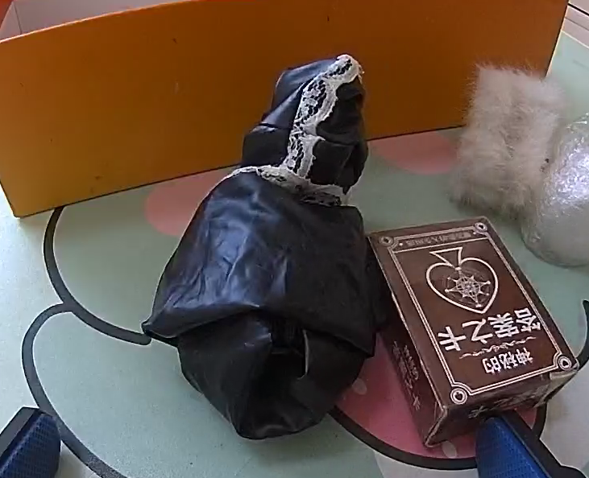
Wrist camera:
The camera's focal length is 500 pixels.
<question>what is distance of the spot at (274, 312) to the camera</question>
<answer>0.093 m.</answer>
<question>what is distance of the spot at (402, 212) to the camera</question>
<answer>0.173 m.</answer>
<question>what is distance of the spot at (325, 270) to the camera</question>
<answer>0.103 m.</answer>
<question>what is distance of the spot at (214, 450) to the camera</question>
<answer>0.109 m.</answer>
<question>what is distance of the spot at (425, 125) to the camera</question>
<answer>0.205 m.</answer>
